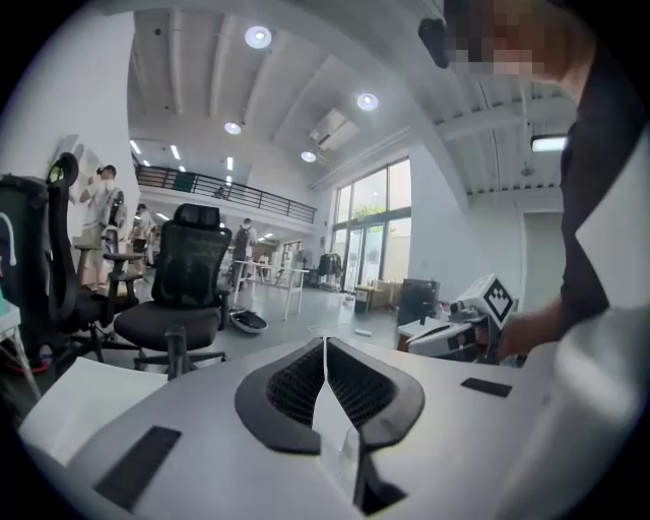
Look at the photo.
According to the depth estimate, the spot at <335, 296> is four hundred seventy-one centimetres from the camera.
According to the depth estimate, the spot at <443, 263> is two hundred sixty-four centimetres from the camera.
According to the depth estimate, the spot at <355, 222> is five hundred twenty-nine centimetres from the camera.
